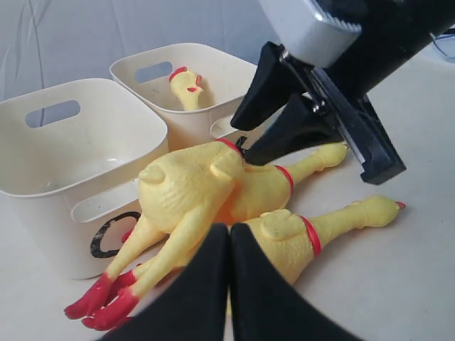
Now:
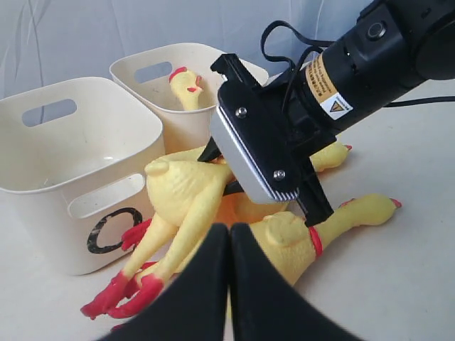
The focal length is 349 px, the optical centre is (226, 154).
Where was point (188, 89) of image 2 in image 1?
[188, 89]
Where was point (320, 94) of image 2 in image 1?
moved
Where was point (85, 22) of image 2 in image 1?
[86, 22]
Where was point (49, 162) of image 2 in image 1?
[51, 164]
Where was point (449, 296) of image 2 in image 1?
[453, 298]
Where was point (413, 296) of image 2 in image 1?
[417, 298]
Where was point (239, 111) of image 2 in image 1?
moved
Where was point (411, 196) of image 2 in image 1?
[414, 197]
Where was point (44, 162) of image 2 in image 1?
[46, 164]
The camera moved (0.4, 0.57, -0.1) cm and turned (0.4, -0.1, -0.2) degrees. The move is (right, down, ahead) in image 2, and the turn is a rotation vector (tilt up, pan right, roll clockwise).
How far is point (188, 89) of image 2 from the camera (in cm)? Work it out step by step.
Same point in image 1: (188, 89)
Lens distortion: small
Corrected for the turn = (188, 89) rotated by (-0.4, 0.1, 0.2) degrees = (189, 91)
Shift in y = 91 - 89 = 2 px, too small to triangulate
Depth ≈ 59.9 cm
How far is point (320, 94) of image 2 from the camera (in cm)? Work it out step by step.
Same point in image 1: it moved, so can't triangulate
Depth ≈ 23.5 cm
